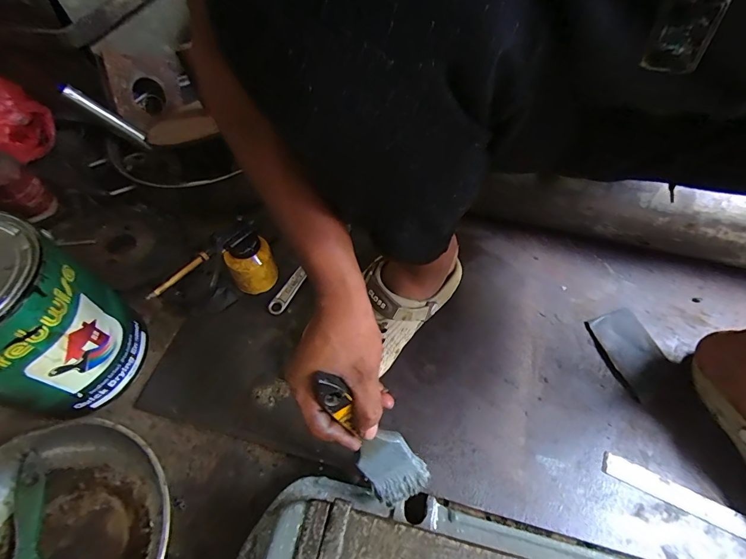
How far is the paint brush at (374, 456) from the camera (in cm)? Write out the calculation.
Edge pixels: (323, 371), (406, 500)
True size across the view ≈ 13.2 cm
Apparent size = √((406 - 323)² + (500 - 371)²) = 153 px
Focal length ≈ 380 px
Distance from the camera = focal length · true size / apparent size = 380 · 13.2 / 153 = 32.8 cm
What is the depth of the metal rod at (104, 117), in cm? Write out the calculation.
Edge pixels: (62, 87), (151, 147)
True size across the view ≈ 15.8 cm
Apparent size = √((151 - 62)² + (147 - 87)²) = 107 px
Distance from the camera = focal length · true size / apparent size = 380 · 15.8 / 107 = 56.1 cm
